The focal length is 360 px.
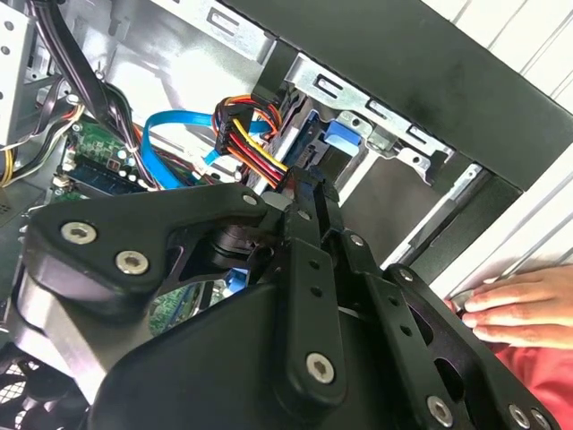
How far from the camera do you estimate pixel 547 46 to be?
0.295 metres

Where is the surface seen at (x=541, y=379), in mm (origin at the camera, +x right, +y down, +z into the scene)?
(411, 268, 563)

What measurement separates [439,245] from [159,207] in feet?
0.467

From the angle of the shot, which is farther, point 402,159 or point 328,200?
point 402,159

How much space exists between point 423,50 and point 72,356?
146mm

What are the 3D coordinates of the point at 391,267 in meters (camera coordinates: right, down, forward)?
(0.038, 0.020, 0.127)

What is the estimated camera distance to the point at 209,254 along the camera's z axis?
114 mm

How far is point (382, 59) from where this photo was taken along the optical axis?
0.136 m

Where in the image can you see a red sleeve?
(537, 390)

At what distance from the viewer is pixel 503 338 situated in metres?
0.376

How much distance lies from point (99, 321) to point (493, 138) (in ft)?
0.525

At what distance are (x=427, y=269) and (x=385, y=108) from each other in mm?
89

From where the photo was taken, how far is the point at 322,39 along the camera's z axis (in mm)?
133

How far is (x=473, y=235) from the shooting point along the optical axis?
0.176 m

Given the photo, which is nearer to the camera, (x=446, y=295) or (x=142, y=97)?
(x=142, y=97)

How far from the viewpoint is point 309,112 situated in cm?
17.6

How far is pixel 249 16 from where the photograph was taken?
0.130 metres

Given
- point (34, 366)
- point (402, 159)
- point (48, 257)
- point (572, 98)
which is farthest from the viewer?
point (34, 366)
